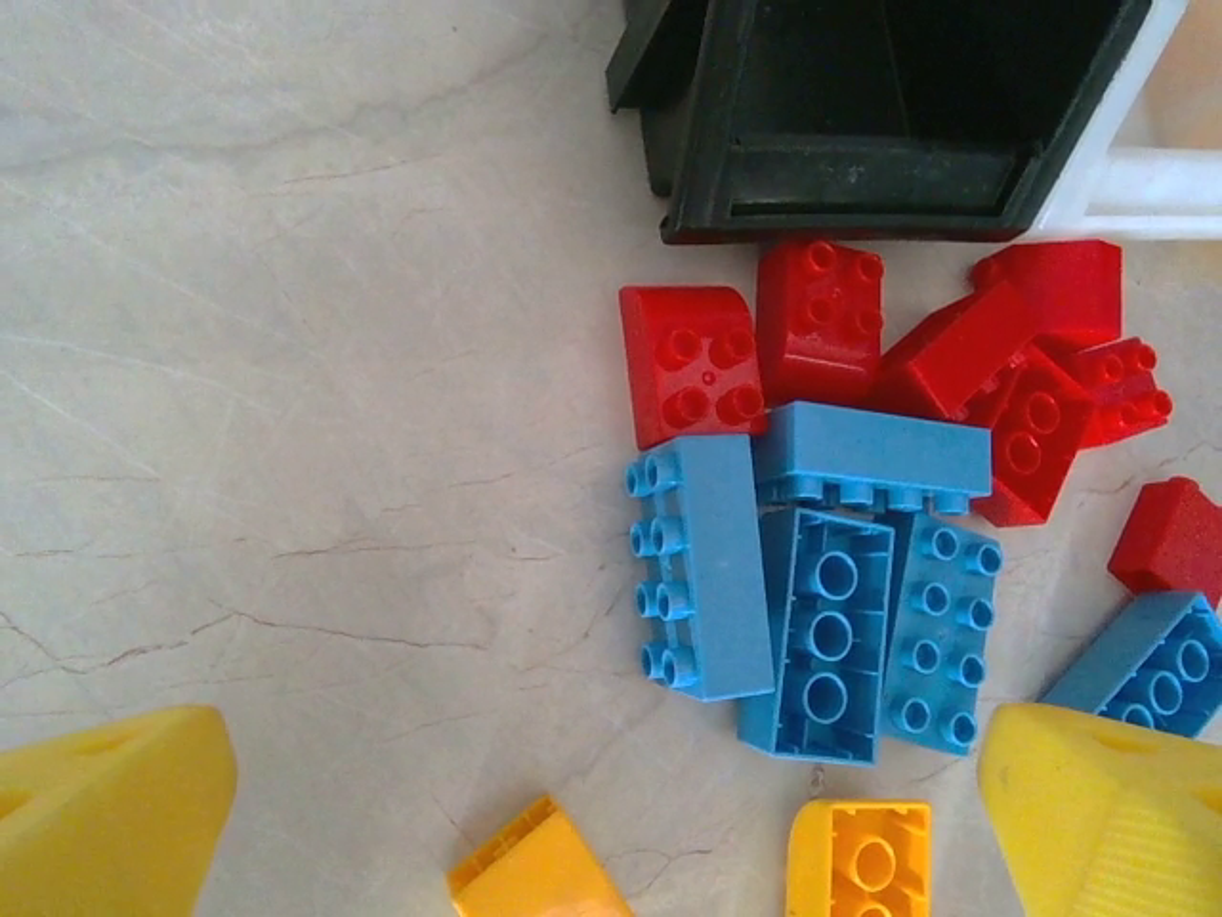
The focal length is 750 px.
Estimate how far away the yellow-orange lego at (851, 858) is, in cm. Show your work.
Actual size ≈ 3.7 cm
Opposite edges: (789, 858), (930, 858)
Size in the image = 930 - 789 = 141 px
Depth = focal length · actual size / size in the image = 750 · 3.7 / 141 = 19.7 cm
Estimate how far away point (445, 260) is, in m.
0.205
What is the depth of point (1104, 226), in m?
0.236
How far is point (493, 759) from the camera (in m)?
0.189
